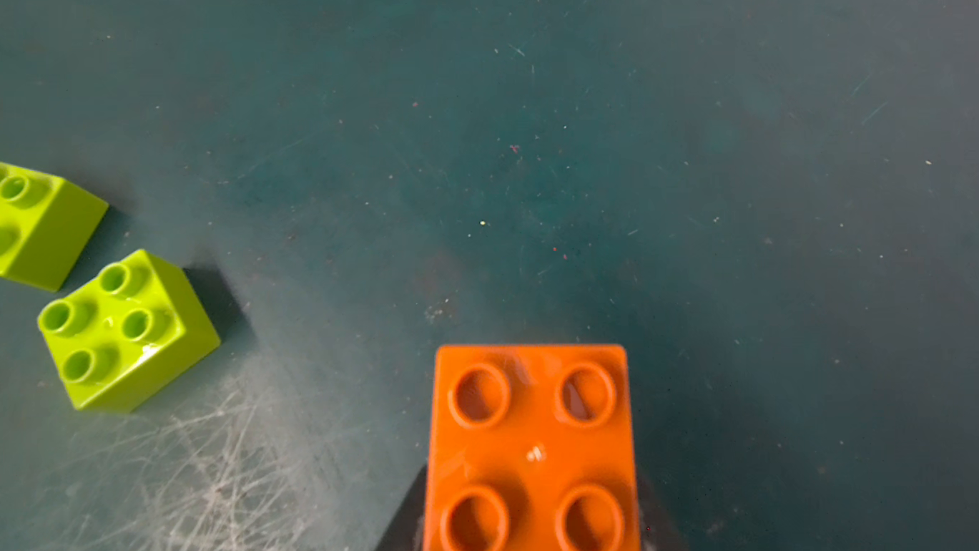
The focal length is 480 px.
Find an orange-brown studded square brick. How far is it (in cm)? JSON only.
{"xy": [532, 509], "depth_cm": 6.6}
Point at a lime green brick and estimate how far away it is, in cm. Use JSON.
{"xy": [127, 330], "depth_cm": 13.9}
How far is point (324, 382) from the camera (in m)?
0.157
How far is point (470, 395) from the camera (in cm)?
7.2
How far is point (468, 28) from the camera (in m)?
0.216
